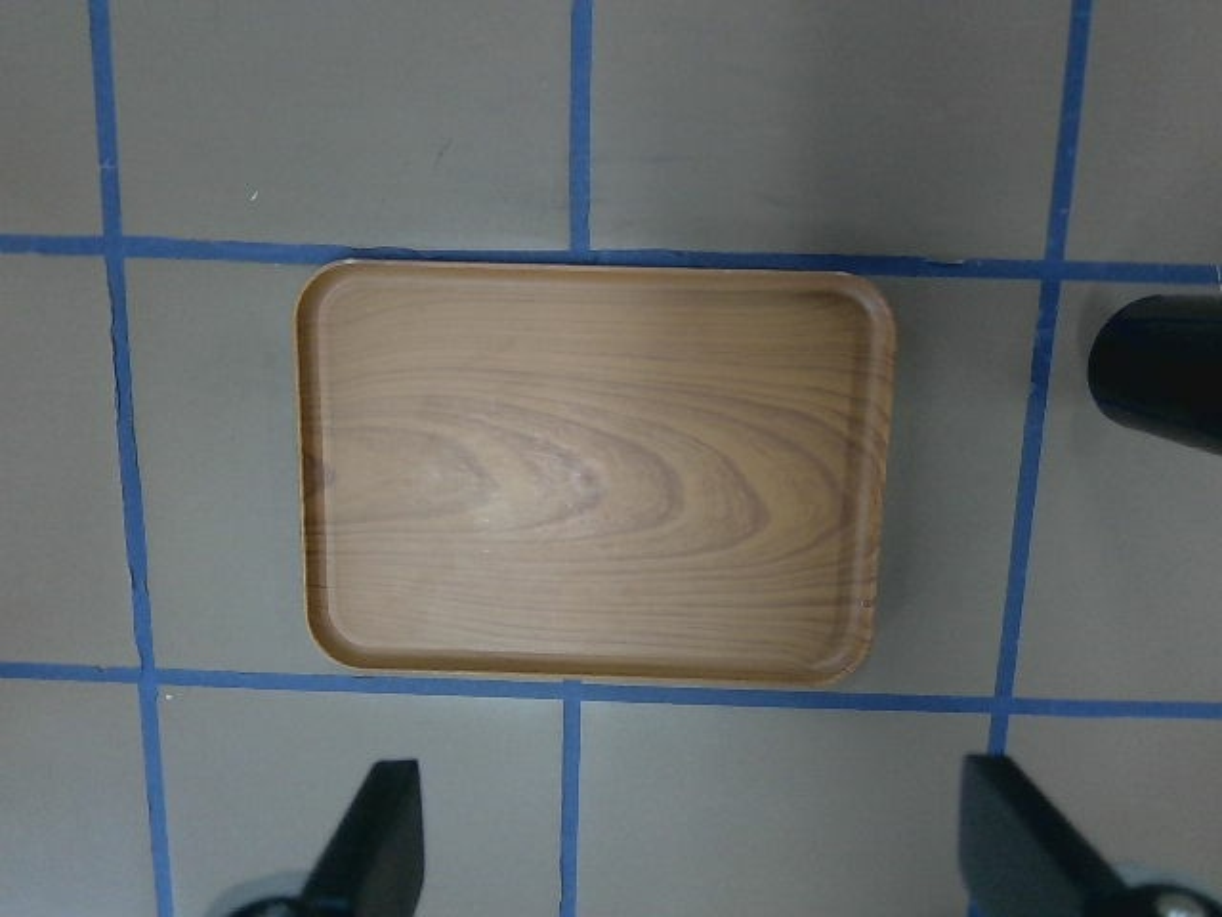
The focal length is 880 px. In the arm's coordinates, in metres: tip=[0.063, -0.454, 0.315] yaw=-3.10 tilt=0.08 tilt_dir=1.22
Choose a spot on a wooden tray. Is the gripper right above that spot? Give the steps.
Wooden tray: at (596, 472)
Spot straight below the gripper: (657, 463)
Error right in the picture ≈ -0.032 m
Error up in the picture ≈ -0.006 m
Picture right, in the arm's axes = (cos(yaw), sin(yaw)) = (cos(-3.10), sin(-3.10)) = (-0.999, -0.042)
Picture up, in the arm's axes = (-sin(yaw), cos(yaw)) = (0.042, -0.999)
Move = error right * picture right + error up * picture up = -0.032 * (-0.999, -0.042) + (-0.006) * (0.042, -0.999) = (0.032, 0.007) m
Goal = tip + move = (0.063, -0.454) + (0.032, 0.007) = (0.095, -0.447) m
Distance to move = sqrt(0.032^2 + 0.007^2) = 0.033 m
Lined up (within 0.02 m)? 0.033 >= 0.02, so no
